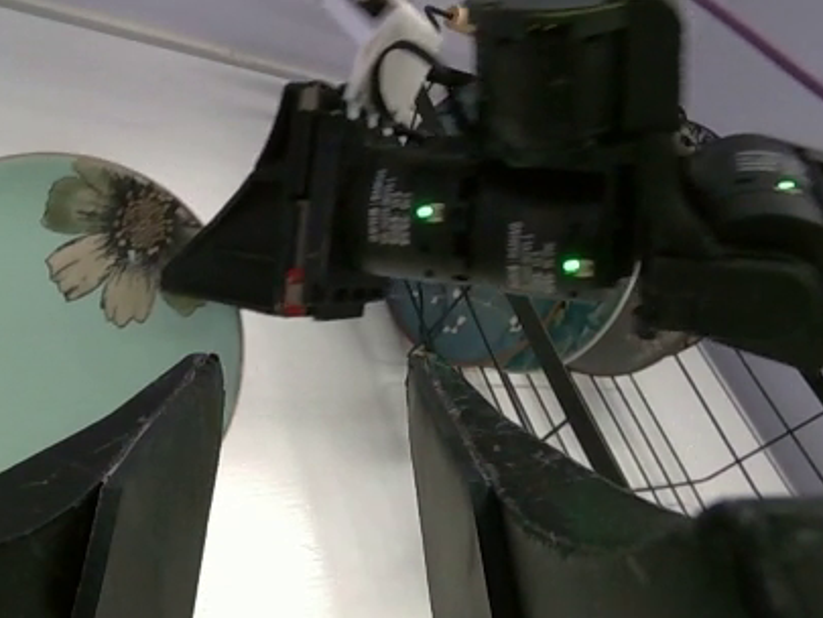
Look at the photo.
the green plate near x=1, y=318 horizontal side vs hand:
left
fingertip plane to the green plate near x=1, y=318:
0.13 m
